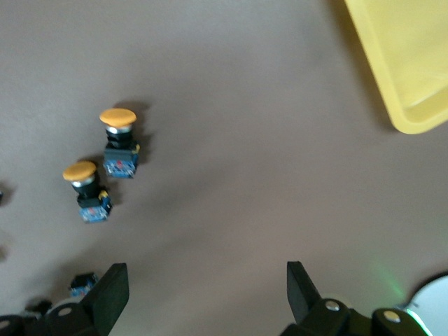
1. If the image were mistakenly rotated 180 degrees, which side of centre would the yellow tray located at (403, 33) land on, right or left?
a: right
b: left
b
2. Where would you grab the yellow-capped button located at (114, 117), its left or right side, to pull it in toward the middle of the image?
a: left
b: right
b
